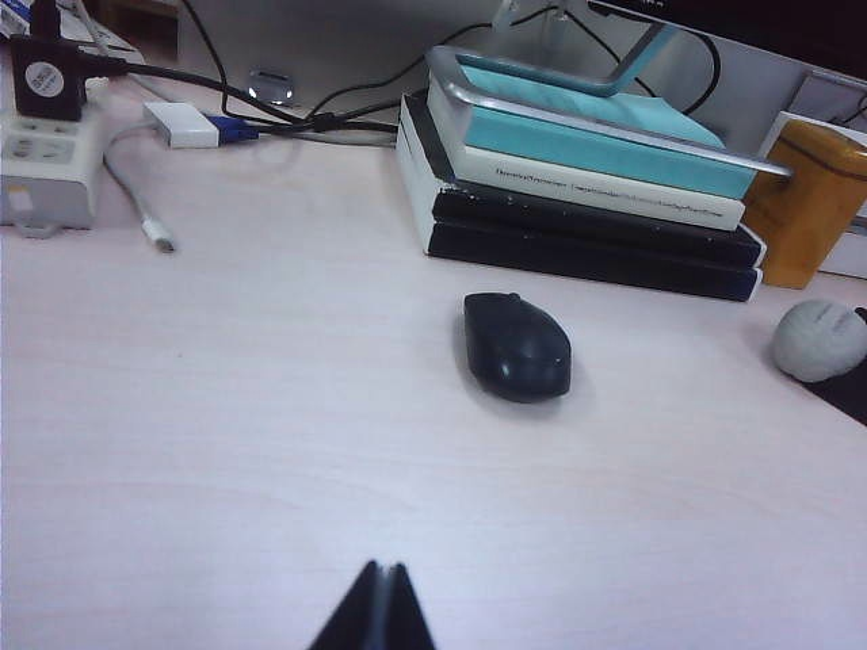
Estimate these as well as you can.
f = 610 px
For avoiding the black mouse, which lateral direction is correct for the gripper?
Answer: left
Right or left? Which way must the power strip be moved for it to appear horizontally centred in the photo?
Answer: right
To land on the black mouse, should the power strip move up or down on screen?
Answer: down
